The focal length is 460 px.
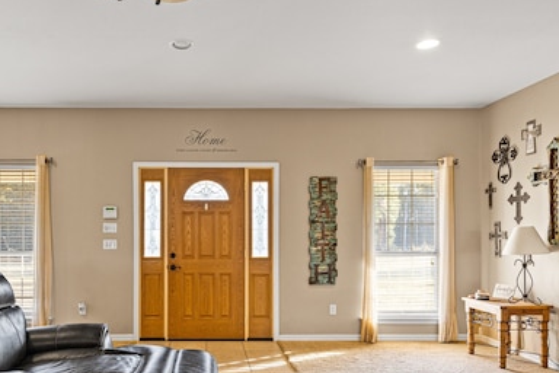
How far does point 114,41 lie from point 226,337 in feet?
11.4

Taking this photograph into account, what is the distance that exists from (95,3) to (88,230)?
2.92m

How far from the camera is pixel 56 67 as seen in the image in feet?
13.2

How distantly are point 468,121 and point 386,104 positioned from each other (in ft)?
3.51

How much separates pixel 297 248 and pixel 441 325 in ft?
6.20

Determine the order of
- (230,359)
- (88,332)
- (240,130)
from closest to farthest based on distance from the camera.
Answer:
(88,332), (230,359), (240,130)

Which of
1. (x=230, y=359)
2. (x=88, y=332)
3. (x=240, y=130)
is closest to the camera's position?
(x=88, y=332)

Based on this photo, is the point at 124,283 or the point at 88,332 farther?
the point at 124,283

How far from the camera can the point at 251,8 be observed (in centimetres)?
321

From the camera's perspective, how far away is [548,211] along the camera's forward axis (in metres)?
4.85

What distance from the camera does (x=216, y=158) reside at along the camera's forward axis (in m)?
5.48

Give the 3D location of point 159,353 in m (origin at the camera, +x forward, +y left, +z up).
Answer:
(2.92, 0.80, -1.11)

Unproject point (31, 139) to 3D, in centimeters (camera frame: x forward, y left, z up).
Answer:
(515, 290, 56)

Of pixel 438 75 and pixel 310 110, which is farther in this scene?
pixel 310 110

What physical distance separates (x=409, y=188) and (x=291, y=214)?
57.1 inches

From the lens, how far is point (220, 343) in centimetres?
520

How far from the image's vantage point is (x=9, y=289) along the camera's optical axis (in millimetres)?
2947

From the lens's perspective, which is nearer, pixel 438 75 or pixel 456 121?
pixel 438 75

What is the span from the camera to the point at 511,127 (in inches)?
216

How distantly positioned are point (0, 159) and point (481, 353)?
18.9 feet

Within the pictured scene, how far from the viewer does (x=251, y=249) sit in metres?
5.49

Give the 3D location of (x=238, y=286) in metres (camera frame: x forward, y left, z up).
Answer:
(5.45, 0.51, -1.20)

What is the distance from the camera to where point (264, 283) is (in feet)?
18.0
